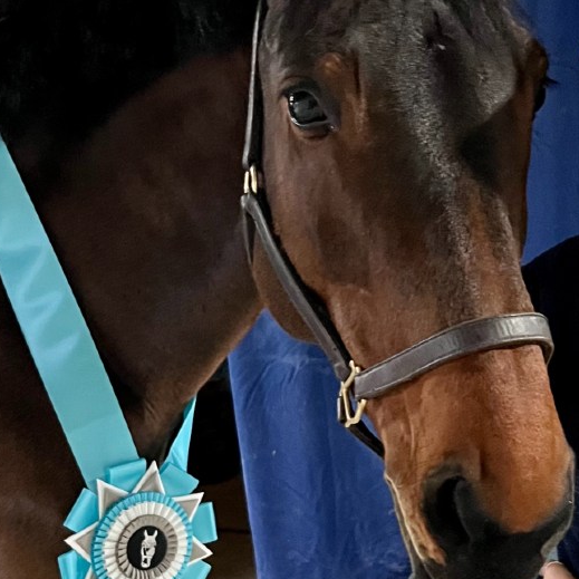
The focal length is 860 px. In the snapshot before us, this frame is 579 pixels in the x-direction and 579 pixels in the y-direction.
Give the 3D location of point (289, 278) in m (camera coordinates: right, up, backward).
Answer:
(0.00, 0.01, -0.94)

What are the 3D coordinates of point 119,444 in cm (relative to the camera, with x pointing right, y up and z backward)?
(-21, -20, -112)

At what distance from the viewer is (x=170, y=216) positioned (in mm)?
1131

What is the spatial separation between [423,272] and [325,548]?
1742mm

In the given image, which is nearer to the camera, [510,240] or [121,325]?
[510,240]

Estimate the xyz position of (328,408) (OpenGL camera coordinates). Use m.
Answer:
(0.11, -0.32, -2.30)

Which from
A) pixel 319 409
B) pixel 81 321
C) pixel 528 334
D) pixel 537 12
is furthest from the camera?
pixel 319 409

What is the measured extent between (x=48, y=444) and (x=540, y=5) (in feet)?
4.79

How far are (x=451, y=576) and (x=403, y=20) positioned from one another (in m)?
0.52

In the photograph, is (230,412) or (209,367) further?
(230,412)

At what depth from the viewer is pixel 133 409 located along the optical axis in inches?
47.2

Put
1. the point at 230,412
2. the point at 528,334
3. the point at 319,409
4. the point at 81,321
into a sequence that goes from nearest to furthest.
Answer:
1. the point at 528,334
2. the point at 81,321
3. the point at 319,409
4. the point at 230,412

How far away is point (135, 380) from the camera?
1.19m

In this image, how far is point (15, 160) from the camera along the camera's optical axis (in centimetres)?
117

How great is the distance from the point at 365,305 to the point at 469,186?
160 mm

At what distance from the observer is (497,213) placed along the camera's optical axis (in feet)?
2.62

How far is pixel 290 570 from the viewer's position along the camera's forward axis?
242 centimetres

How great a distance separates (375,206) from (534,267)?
385mm

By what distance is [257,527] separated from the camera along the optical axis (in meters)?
2.42

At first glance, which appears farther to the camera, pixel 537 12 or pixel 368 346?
pixel 537 12

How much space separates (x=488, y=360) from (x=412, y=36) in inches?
12.5

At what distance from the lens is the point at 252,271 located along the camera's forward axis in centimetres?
103

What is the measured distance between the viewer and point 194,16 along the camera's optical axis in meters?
1.06
